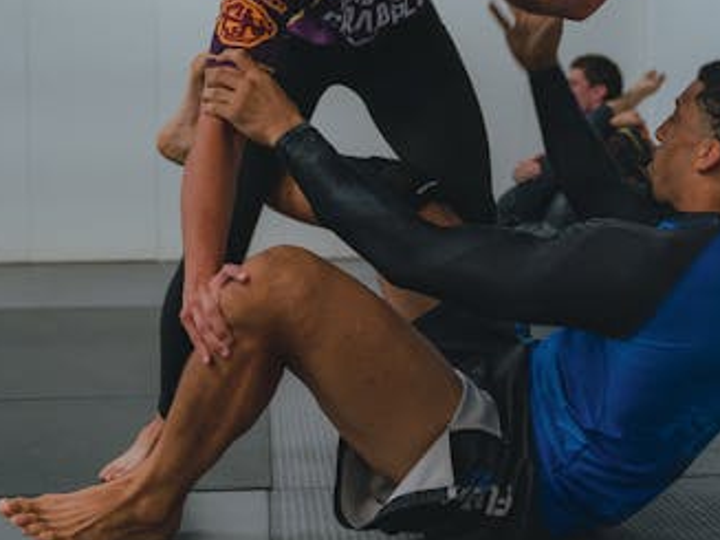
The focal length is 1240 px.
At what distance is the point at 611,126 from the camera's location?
5021 mm

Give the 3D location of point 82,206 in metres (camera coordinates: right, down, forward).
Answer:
(-1.74, -0.41, 8.02)

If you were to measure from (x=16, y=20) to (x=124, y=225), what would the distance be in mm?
1433

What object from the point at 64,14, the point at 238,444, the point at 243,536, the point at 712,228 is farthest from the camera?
the point at 64,14

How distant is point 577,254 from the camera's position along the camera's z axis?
5.80ft

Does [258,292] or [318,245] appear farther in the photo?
[318,245]

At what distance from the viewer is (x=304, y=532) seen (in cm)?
231

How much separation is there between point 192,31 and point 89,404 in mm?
4789

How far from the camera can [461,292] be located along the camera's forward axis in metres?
1.79

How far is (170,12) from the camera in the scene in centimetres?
788

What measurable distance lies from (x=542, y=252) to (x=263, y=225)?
644cm

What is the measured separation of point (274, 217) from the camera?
26.7 ft

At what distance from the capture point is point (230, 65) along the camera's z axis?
191 cm

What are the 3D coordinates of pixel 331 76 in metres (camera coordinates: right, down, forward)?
(-0.06, -0.38, 2.43)

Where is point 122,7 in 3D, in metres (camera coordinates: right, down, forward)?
(-1.49, -1.65, 7.86)

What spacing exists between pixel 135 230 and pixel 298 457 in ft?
17.4

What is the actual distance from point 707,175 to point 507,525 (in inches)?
26.7

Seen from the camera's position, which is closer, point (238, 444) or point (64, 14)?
point (238, 444)

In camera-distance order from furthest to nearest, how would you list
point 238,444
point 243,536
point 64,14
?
point 64,14 > point 238,444 > point 243,536

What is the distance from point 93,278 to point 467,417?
17.5ft

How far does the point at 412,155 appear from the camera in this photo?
2.38 metres

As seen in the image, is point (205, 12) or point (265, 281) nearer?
point (265, 281)

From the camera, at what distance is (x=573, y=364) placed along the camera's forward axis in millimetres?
2004
